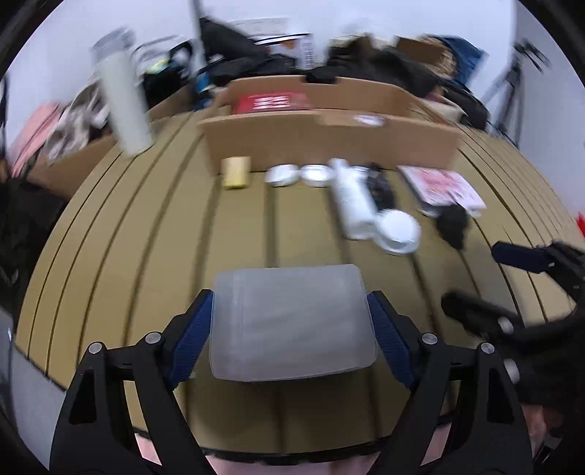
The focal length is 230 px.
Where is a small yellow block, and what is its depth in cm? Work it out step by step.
Position in the image: (237, 172)
Opposite edges: (221, 173), (249, 173)
Span in pixels = 249 - 221 = 28 px
Physical span ≈ 2.9 cm
Distance = focal length × physical span / span in pixels = 230 × 2.9 / 28 = 23.8 cm
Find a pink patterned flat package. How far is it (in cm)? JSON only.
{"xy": [444, 186], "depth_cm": 21.1}
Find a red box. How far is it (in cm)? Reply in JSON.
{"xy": [272, 102], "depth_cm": 30.9}
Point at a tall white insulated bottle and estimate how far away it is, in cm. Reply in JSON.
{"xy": [124, 99], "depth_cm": 22.3}
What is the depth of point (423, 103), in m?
0.27
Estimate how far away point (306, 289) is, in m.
0.12
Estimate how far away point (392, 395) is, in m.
0.11
